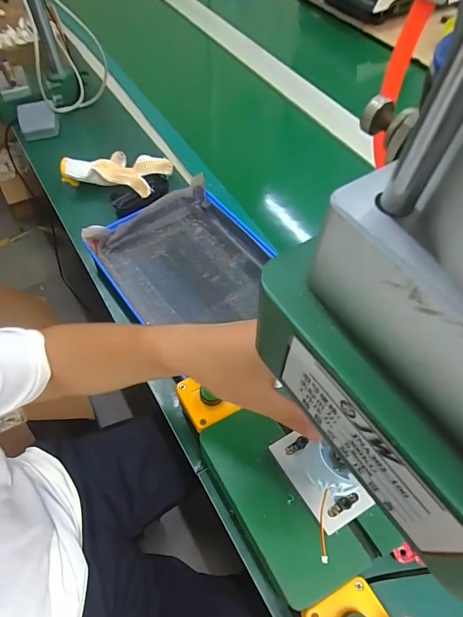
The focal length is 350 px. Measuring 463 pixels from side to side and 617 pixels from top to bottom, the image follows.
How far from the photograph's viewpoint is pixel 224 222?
66.2cm

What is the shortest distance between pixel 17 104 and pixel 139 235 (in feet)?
1.554

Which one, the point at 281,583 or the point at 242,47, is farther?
the point at 242,47

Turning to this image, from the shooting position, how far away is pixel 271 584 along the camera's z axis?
1.100ft

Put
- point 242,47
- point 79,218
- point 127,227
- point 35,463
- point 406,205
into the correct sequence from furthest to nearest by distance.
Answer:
1. point 242,47
2. point 79,218
3. point 127,227
4. point 35,463
5. point 406,205

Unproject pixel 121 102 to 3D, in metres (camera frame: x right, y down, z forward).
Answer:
(-0.274, -0.469, 0.940)

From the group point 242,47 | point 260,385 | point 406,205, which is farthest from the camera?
point 242,47

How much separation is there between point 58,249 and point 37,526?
1422 mm

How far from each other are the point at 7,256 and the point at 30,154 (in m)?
1.026

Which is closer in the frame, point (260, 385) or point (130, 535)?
point (260, 385)

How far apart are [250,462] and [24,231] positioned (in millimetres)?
1761

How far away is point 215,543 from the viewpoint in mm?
1017

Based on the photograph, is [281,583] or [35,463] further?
[35,463]

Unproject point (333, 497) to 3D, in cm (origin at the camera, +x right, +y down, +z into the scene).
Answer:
(9.8, 19.1, 32.7)

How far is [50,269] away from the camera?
1580mm

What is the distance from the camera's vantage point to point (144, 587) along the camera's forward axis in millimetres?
450

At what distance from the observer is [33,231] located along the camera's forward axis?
5.536ft

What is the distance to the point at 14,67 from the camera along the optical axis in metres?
0.873

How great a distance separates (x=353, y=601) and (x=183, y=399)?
0.856 ft

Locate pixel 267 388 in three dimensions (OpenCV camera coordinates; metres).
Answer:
(0.024, 0.064, 0.260)

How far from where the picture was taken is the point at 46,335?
0.392 meters

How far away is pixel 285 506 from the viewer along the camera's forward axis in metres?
0.329

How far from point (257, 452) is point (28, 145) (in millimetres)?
814
